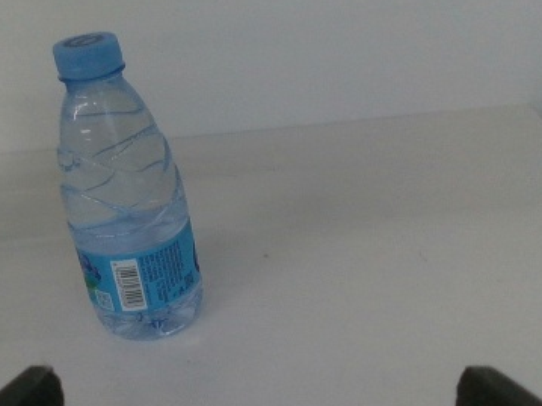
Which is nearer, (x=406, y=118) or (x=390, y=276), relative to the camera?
(x=390, y=276)

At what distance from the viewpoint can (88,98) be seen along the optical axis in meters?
0.32

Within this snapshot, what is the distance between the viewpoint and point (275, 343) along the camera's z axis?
375 millimetres

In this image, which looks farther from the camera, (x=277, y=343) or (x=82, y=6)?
(x=82, y=6)

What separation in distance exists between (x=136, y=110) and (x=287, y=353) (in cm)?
15.1

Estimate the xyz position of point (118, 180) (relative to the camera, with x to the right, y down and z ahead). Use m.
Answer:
(-0.075, -0.011, 0.332)

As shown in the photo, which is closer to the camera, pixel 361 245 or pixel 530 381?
pixel 530 381

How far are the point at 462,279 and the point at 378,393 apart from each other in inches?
4.30

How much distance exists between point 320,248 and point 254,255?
4.5 cm

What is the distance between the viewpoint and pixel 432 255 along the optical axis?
1.441 ft

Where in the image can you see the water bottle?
[124, 198]

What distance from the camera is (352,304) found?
1.317 ft

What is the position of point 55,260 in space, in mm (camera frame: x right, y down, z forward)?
(-153, 41, 475)

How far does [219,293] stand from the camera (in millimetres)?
421

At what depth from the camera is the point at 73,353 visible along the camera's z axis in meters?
0.38

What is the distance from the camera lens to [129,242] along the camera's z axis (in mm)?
346

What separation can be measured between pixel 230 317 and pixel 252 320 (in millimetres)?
14

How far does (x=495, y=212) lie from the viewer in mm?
482
